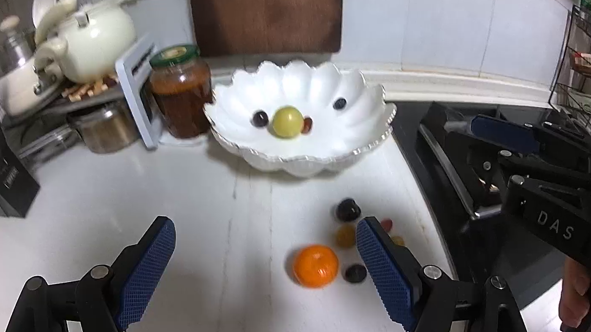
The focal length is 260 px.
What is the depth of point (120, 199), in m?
0.342
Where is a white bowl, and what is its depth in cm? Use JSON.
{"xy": [340, 135], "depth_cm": 40.2}
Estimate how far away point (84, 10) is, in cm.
28.3
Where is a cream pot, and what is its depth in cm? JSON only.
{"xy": [86, 40], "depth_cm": 30.8}
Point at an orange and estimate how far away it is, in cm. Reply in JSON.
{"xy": [316, 263], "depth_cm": 22.2}
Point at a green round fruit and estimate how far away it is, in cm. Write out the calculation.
Pixel: (288, 120)
Edge pixels: (282, 137), (293, 107)
Size in the image = √((293 − 282)² + (137 − 107)²) = 32 px
Real size ≈ 4.8 cm
Distance = focal length × real size ÷ size in the image = 260 × 4.8 ÷ 32 = 39.0 cm
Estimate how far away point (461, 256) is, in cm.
22.2
